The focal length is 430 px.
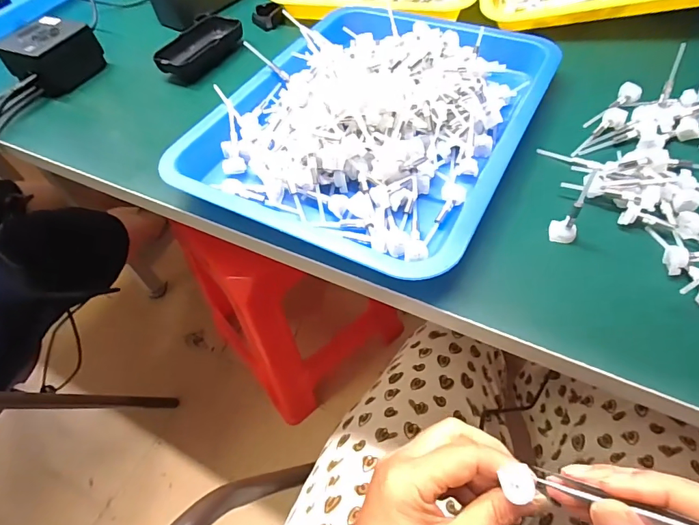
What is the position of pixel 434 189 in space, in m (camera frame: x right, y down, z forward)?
(0.070, -0.060, 0.353)

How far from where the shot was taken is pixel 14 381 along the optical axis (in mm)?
708

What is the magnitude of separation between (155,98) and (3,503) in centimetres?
101.0

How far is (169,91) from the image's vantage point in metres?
0.49

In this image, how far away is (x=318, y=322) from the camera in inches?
44.30

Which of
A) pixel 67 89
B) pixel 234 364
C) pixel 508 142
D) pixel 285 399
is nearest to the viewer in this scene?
pixel 508 142

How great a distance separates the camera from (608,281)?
1.000 feet

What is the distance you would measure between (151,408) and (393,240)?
94.3 cm

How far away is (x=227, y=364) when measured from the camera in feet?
3.64

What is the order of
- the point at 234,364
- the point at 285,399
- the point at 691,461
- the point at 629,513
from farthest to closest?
1. the point at 234,364
2. the point at 285,399
3. the point at 691,461
4. the point at 629,513

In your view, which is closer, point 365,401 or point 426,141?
point 426,141

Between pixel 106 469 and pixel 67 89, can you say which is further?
pixel 106 469

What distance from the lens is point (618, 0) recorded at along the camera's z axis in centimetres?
44.8

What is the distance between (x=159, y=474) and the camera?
98.2cm

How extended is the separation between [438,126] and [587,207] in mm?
137

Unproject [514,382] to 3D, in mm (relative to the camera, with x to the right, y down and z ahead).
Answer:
(275, 199, 711)

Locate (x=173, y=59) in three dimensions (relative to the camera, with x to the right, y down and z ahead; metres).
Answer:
(-0.193, -0.223, 0.479)

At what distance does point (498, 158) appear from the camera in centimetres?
33.1

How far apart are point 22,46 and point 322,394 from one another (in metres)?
0.80

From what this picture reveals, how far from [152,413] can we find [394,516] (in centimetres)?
96.5

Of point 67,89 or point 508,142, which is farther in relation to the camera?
point 67,89

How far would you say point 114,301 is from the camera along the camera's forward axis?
1.20 metres

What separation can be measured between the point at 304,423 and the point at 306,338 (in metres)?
0.22
